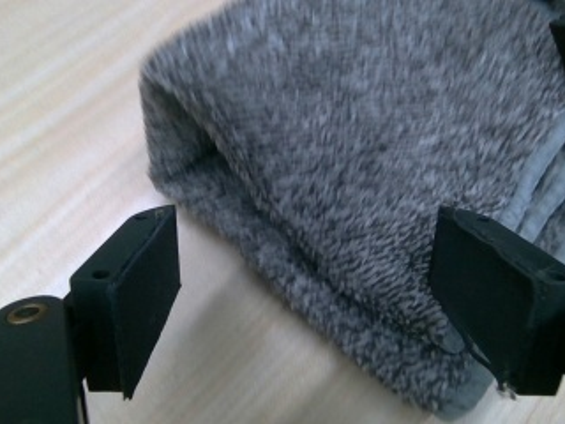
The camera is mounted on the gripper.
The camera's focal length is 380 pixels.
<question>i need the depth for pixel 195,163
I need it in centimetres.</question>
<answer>11.4cm</answer>
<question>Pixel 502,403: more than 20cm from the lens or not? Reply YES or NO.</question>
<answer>NO</answer>
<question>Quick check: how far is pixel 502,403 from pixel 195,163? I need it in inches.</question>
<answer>4.2in</answer>
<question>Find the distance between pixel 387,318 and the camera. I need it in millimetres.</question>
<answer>95mm</answer>
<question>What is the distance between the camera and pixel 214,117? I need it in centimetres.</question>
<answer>10.1cm</answer>
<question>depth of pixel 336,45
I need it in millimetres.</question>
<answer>129mm</answer>
